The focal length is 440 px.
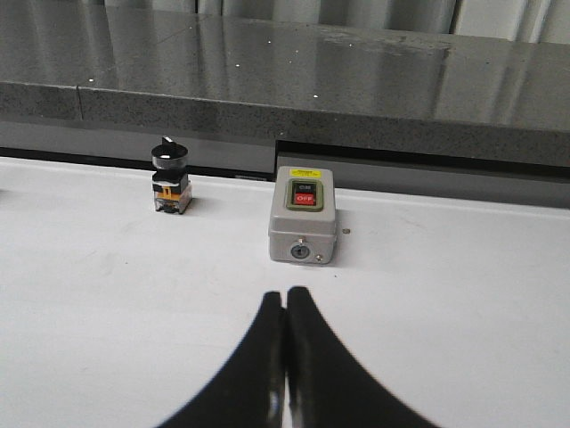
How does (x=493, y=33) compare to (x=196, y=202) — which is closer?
(x=196, y=202)

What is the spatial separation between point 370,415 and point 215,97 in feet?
1.488

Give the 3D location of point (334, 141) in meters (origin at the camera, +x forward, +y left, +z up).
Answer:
(0.482, -0.057, 0.069)

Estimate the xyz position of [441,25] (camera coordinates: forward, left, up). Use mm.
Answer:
(1018, -366, 410)

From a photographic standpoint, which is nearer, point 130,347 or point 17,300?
point 130,347

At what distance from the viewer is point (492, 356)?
316mm

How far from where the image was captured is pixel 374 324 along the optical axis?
1.105 ft

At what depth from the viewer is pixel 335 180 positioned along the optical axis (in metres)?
0.524

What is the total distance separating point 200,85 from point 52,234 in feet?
0.772

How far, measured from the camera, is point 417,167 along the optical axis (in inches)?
19.91

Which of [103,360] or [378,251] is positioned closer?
[103,360]

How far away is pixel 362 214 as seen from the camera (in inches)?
18.67

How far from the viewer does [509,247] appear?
437 mm

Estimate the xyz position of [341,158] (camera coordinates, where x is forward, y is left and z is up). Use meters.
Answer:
(0.511, -0.069, 0.053)

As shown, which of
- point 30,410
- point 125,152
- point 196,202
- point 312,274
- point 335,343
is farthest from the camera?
point 125,152

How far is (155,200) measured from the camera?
445mm

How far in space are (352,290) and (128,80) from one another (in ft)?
1.160

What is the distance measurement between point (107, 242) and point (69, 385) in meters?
0.152

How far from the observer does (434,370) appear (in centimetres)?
30.3

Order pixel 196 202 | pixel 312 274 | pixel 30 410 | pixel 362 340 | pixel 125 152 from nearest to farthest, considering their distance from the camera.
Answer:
pixel 30 410
pixel 362 340
pixel 312 274
pixel 196 202
pixel 125 152

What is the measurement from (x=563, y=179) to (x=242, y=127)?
1.198 ft

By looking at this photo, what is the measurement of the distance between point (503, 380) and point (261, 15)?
93.9cm

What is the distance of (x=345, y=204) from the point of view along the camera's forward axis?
0.491m
